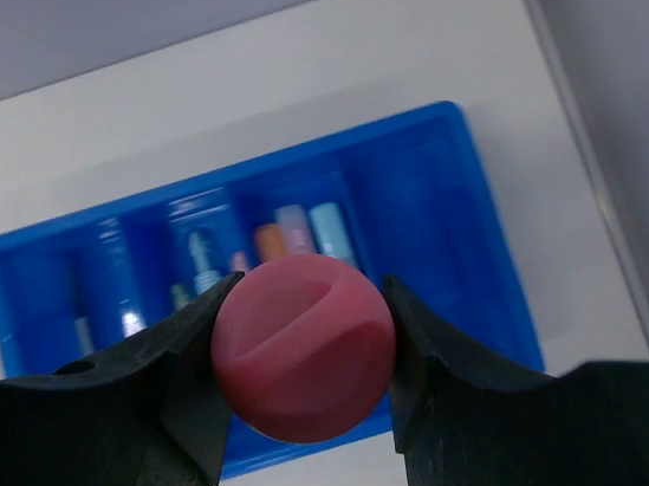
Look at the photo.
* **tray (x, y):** 486,240
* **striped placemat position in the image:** Not in this picture
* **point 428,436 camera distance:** 71 mm
